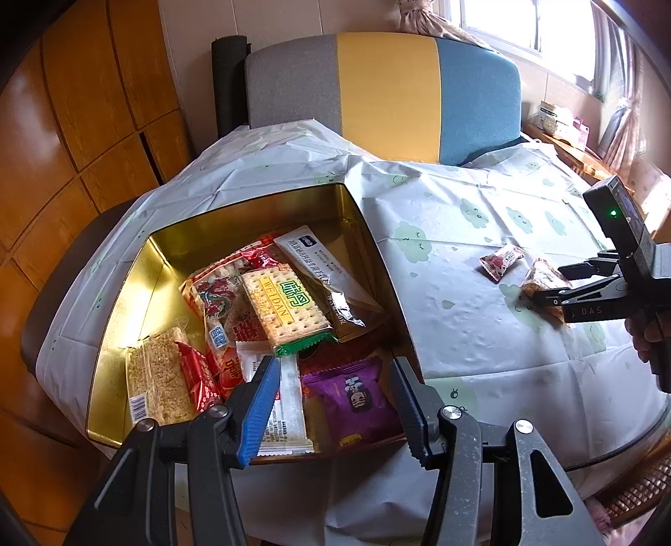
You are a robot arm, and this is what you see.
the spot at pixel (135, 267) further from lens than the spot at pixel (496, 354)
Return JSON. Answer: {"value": true}
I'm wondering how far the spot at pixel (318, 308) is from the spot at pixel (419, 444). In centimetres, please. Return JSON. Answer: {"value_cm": 14.8}
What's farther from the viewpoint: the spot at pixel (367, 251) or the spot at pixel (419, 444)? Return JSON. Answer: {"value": "spot at pixel (367, 251)"}
